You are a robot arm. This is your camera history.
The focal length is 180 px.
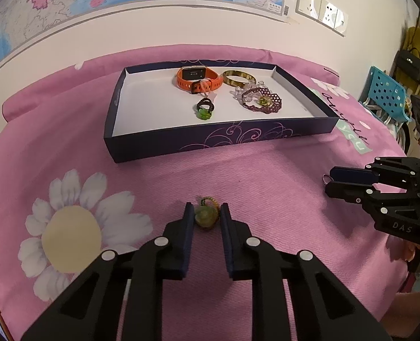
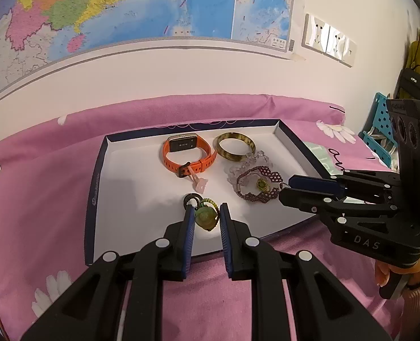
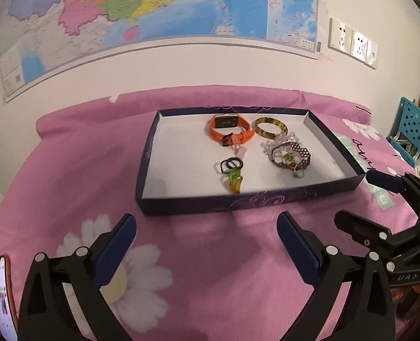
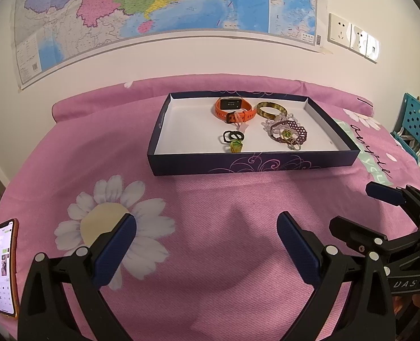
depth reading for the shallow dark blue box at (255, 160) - 190 millimetres
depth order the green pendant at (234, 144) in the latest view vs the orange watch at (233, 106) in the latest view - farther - The orange watch
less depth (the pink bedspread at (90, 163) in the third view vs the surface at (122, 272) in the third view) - The surface at (122, 272) in the third view
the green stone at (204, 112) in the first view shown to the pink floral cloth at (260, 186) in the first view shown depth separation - 44 millimetres
